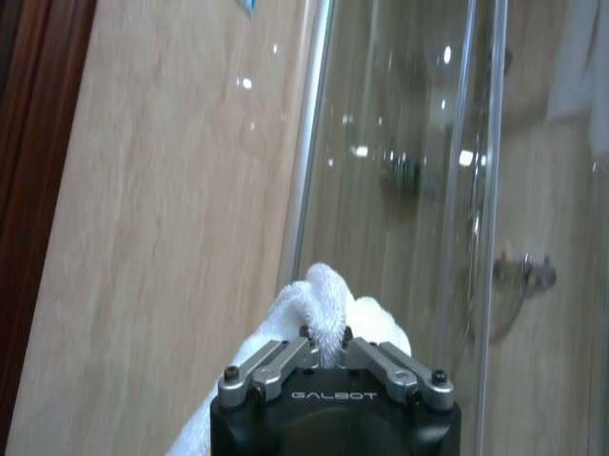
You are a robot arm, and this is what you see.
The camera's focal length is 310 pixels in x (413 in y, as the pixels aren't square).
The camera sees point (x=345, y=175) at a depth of 79.4 centimetres.
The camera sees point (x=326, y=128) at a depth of 84.5 centimetres.
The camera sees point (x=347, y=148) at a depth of 81.0 centimetres.
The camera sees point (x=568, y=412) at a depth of 109.5 centimetres.
